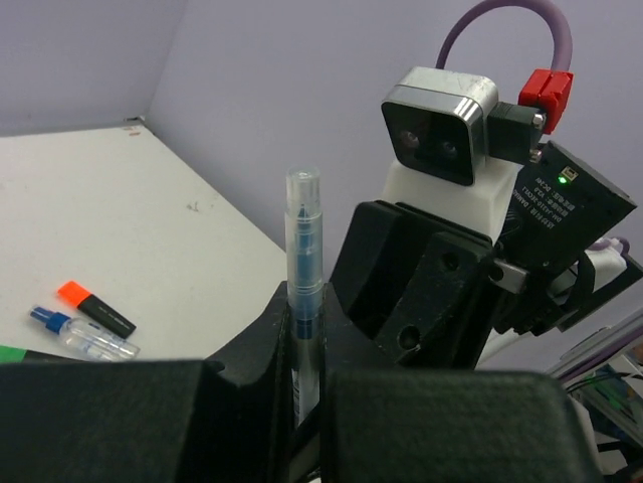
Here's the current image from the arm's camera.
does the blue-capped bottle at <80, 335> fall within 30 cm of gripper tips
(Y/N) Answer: N
